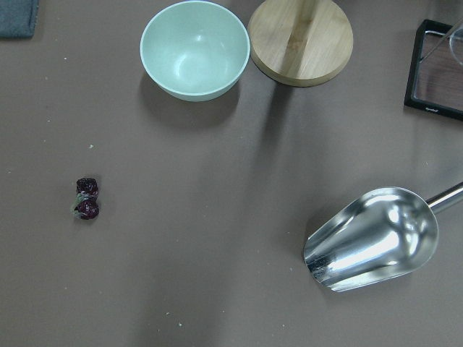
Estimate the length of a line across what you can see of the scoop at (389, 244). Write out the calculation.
Physical size ≈ 9.8 cm
Endpoints: (374, 189), (398, 276)
Size in the image = √((398 − 374)² + (276 − 189)²) = 90 px
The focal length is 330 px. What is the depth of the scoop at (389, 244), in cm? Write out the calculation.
Depth = focal length × physical size / size in the image = 330 × 9.8 / 90 = 35.9 cm
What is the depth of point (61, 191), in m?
0.42
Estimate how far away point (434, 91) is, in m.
0.45
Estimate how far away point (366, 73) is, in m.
0.46
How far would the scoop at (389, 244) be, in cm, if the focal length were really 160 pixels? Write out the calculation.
Depth = focal length × physical size / size in the image = 160 × 9.8 / 90 = 17.4 cm
